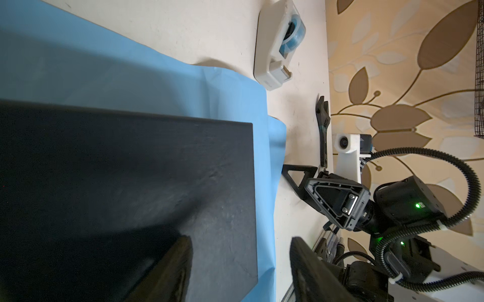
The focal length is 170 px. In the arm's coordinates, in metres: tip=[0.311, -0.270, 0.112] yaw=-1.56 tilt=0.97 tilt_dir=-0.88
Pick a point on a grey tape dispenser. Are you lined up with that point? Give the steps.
Grey tape dispenser: at (277, 47)
Spot straight below the gripper: (212, 235)
Gap right in the image ≈ 0.142 m
Gap up in the image ≈ 0.206 m
Image right, in the arm's axes = (cos(yaw), sin(yaw)) = (cos(-1.56), sin(-1.56)) = (0.011, -1.000)
Image up, in the arm's axes = (-sin(yaw), cos(yaw)) = (1.000, 0.011)
Move = gap right · image right + gap up · image up = 0.142 · (0.011, -1.000) + 0.206 · (1.000, 0.011) = (0.208, -0.140) m
New position = tip + move = (0.311, -0.270) + (0.208, -0.140) = (0.519, -0.410) m
Length of the move = √(0.208² + (-0.140)²) = 0.251 m
Lined up (within 0.02 m)? 0.251 ≥ 0.02, so no
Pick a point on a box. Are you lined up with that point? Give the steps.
Box: at (130, 183)
Spot straight below the gripper: (212, 235)
Gap right in the image ≈ -0.048 m
Gap up in the image ≈ 0.036 m
Image right, in the arm's axes = (cos(yaw), sin(yaw)) = (cos(-1.56), sin(-1.56)) = (0.011, -1.000)
Image up, in the arm's axes = (-sin(yaw), cos(yaw)) = (1.000, 0.011)
Move = gap right · image right + gap up · image up = -0.048 · (0.011, -1.000) + 0.036 · (1.000, 0.011) = (0.035, 0.048) m
New position = tip + move = (0.311, -0.270) + (0.035, 0.048) = (0.346, -0.222) m
Length of the move = √(0.035² + 0.048²) = 0.059 m
Lined up (within 0.02 m)? 0.059 ≥ 0.02, so no
